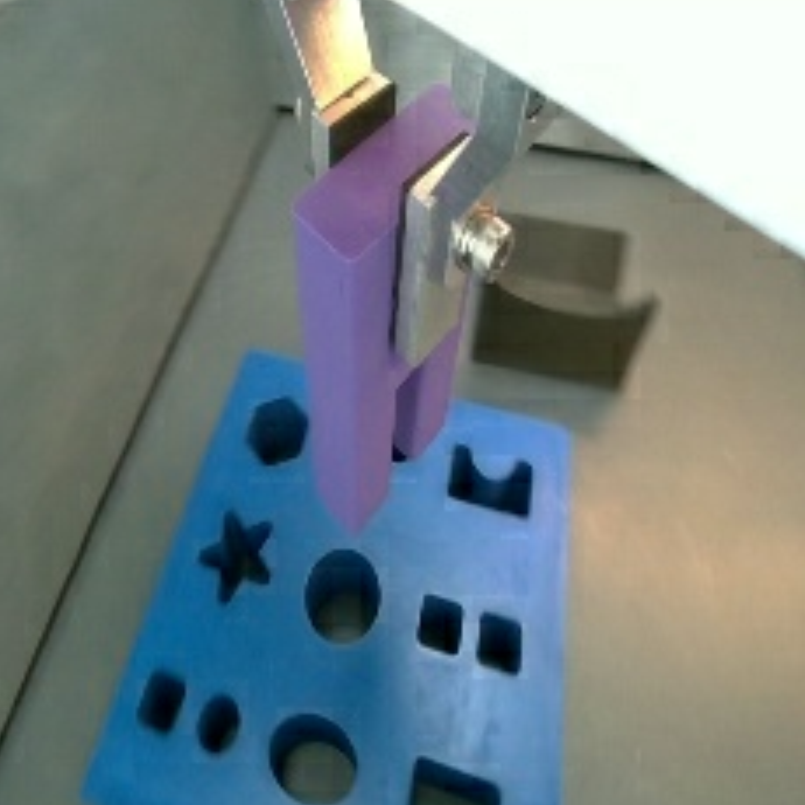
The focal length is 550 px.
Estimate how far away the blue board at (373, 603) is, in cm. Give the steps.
Actual size ≈ 22.9 cm
Edge pixels: (156, 598), (562, 608)
Apparent size = sqrt((562 - 156)^2 + (608 - 598)^2) = 406 px
Depth = focal length * actual size / apparent size = 550 * 22.9 / 406 = 31.0 cm
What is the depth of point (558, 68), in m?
0.07
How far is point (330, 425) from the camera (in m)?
0.17
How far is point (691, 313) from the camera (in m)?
0.46
